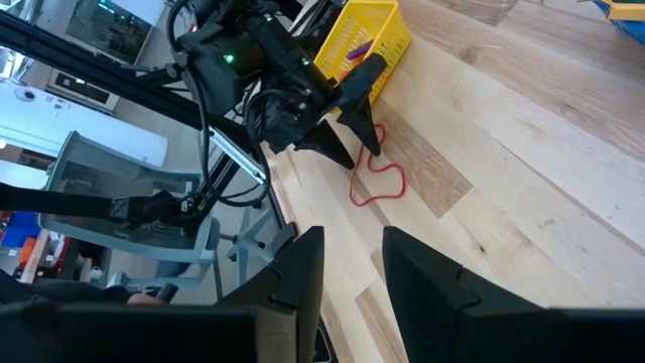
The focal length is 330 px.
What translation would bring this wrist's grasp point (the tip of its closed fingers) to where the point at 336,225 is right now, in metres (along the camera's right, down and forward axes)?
(0.006, 0.036, 0.316)

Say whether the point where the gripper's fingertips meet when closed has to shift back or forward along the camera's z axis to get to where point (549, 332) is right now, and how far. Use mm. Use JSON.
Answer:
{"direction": "back", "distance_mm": 72}

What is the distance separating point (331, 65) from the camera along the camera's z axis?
0.499 meters

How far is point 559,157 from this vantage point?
26.1cm

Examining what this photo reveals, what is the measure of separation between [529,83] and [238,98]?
0.888 feet

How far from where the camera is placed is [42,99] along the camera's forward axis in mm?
3243

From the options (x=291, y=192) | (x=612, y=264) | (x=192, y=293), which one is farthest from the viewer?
(x=192, y=293)

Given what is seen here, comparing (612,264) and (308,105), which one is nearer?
(612,264)

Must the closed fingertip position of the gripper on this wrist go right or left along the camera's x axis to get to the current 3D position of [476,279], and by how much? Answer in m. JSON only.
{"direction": "right", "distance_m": 0.021}

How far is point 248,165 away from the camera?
0.604m

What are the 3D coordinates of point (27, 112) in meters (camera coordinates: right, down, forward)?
(-2.873, -0.689, 3.158)

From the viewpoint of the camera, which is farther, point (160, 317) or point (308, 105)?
point (308, 105)

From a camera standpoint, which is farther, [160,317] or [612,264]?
[612,264]

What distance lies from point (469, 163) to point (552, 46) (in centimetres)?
12.5

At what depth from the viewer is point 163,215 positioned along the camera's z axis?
70.7 centimetres

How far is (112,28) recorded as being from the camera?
160.53 inches

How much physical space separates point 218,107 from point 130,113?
435.1 centimetres

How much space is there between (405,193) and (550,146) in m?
0.140

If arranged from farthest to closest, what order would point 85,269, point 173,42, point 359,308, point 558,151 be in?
point 85,269, point 359,308, point 173,42, point 558,151

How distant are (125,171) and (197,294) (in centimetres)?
129.5

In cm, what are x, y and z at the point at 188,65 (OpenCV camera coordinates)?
(-12.6, -11.1, 30.5)

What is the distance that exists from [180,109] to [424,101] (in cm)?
41.7

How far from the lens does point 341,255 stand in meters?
0.403

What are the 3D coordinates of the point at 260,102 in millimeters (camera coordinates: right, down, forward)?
(-65, -83, 338)

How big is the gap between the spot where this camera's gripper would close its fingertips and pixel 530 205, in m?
0.223

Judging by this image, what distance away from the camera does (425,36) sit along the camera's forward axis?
412 millimetres

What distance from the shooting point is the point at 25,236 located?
10.728 ft
